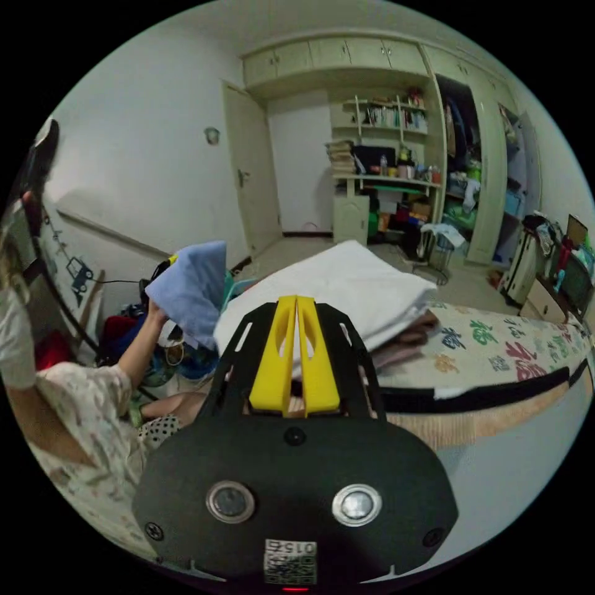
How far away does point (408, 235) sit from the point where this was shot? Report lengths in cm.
263.4 centimetres.

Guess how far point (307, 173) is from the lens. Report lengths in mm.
2967 millimetres.

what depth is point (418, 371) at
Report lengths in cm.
38.3 centimetres.

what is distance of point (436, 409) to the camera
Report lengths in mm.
299 millimetres.

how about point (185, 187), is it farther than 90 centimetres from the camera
Yep.

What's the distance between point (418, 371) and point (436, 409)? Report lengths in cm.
11.6 centimetres.

